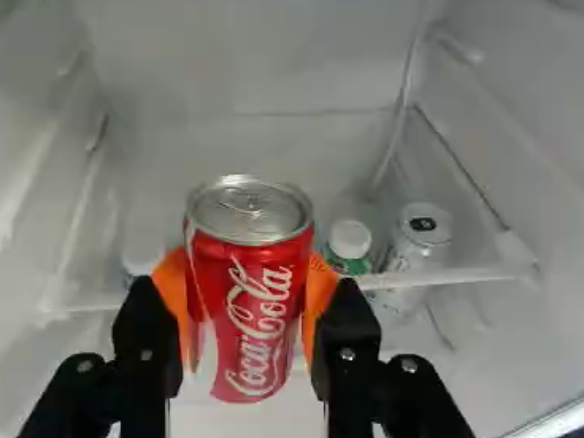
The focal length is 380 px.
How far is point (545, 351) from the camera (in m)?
0.302
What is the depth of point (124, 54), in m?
0.422
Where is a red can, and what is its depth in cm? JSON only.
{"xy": [240, 329], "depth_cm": 16.6}
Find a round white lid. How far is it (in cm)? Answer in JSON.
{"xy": [349, 234], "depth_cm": 37.5}
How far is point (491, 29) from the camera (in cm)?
33.6
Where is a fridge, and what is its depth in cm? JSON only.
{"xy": [10, 35], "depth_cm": 25.9}
